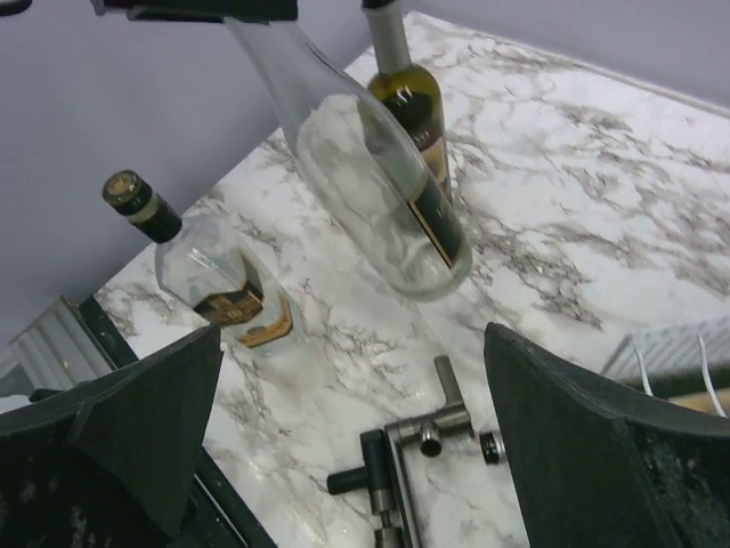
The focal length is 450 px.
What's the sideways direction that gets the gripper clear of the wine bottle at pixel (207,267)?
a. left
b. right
b. right
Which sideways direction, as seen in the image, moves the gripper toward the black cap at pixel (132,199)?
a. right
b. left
b. left
